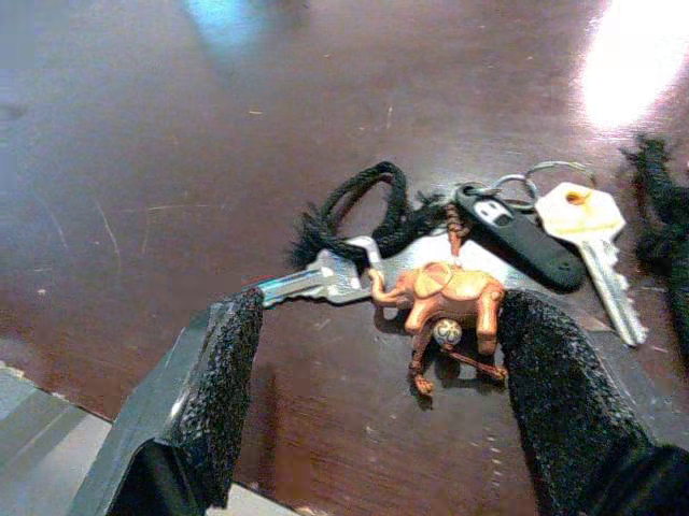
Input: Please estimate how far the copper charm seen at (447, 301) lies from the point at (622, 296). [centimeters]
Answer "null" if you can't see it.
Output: The distance is about 4.3 cm.
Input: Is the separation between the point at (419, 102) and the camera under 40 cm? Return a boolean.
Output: true
